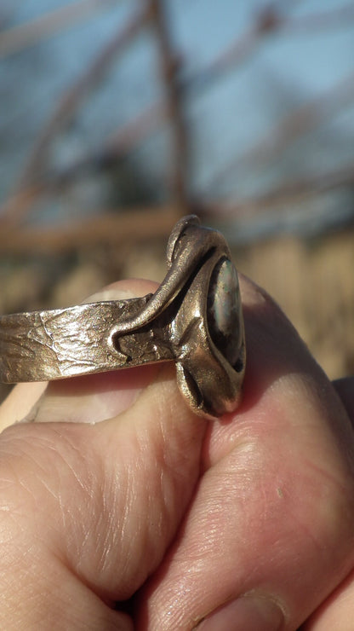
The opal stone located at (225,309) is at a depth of 12.8 cm.
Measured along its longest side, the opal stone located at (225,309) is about 1.3 cm.
